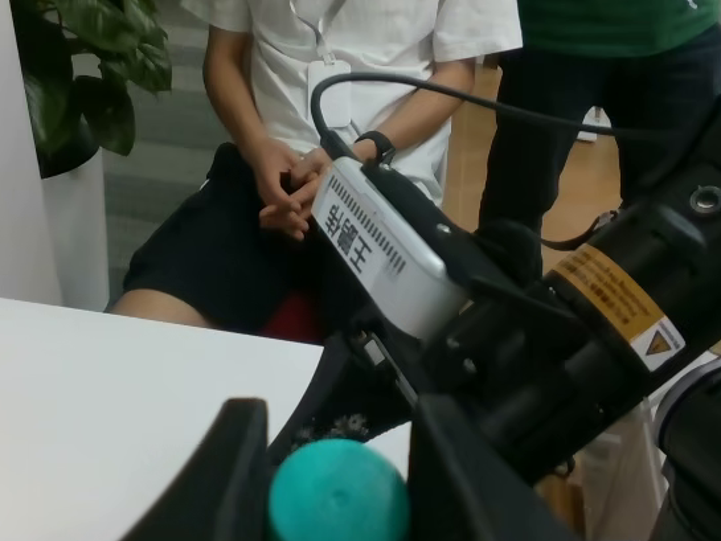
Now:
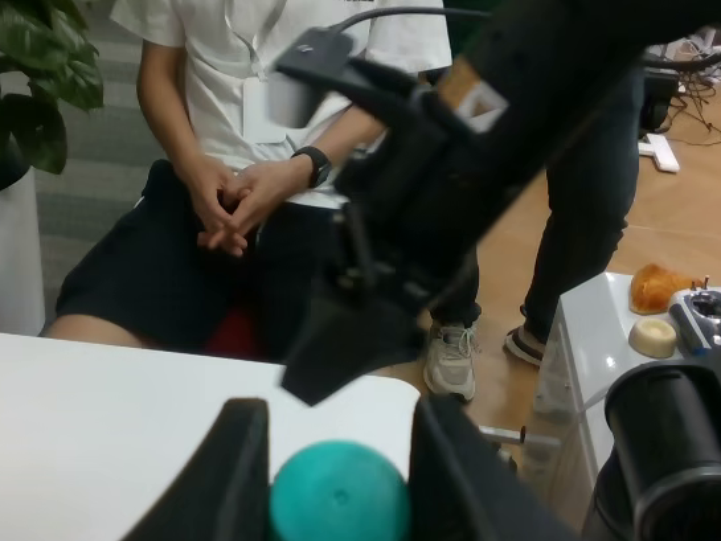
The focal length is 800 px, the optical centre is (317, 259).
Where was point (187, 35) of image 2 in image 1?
[253, 20]
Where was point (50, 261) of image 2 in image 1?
[117, 241]
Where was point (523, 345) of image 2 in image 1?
hidden
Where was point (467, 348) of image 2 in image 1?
hidden
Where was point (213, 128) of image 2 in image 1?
[278, 112]
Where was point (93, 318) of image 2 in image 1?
[157, 292]
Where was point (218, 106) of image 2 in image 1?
[283, 90]
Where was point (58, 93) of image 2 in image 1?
[128, 75]
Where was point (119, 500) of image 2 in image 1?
hidden
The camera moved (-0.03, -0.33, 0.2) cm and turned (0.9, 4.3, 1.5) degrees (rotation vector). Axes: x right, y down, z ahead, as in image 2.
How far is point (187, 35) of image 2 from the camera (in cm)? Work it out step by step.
In image 1: (253, 20)
Lens distortion: small
Corrected for the turn = (253, 20) rotated by (-0.9, -4.3, -1.5) degrees = (186, 34)
Shift in x = 186 − 187 = -1 px, too small to triangulate
Depth ≈ 103.4 cm
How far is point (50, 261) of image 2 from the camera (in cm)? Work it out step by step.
In image 1: (117, 241)
Lens distortion: small
Corrected for the turn = (117, 241) rotated by (-0.9, -4.3, -1.5) degrees = (52, 259)
Shift in x = 52 − 50 = 2 px, too small to triangulate
Depth ≈ 160.1 cm
